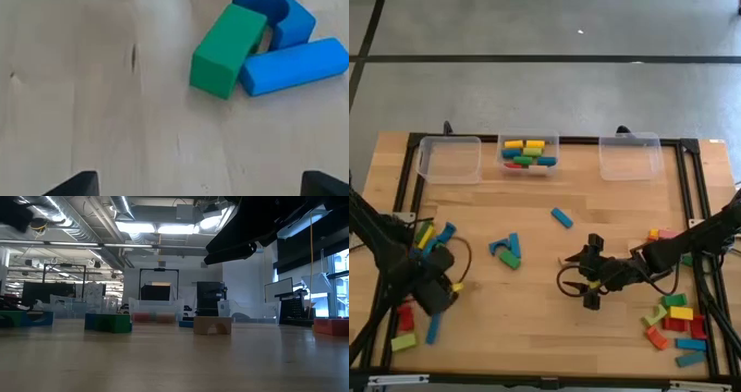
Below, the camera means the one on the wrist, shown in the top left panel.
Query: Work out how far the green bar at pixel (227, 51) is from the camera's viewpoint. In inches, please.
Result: 10.3 in
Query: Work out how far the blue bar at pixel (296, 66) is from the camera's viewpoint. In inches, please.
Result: 10.8 in
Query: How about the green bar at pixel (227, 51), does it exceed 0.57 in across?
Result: yep
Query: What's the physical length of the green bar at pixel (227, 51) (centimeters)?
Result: 6.7 cm
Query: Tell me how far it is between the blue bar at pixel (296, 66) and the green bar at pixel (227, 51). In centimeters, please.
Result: 5.1 cm
